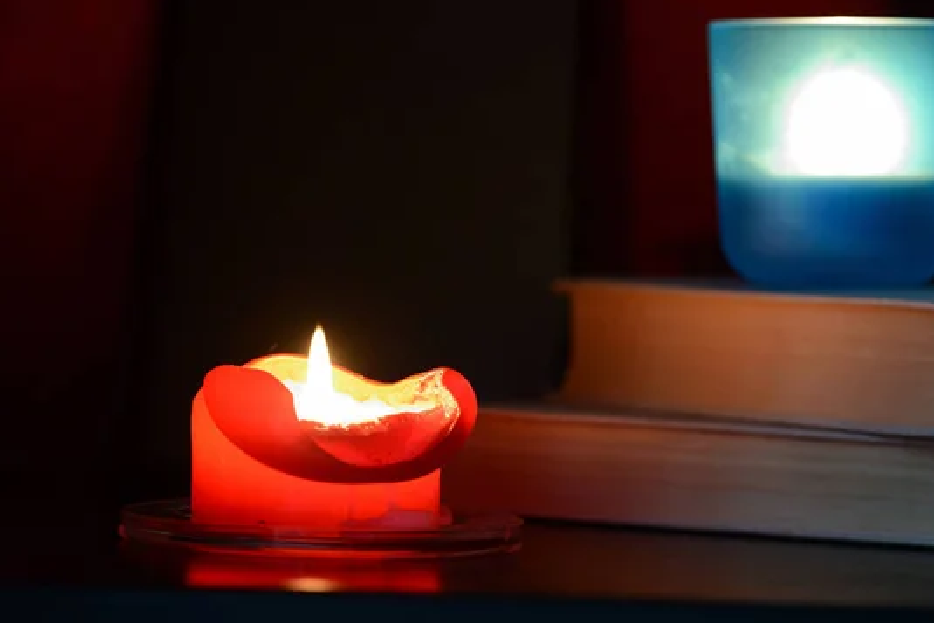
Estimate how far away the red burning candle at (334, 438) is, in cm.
98.4
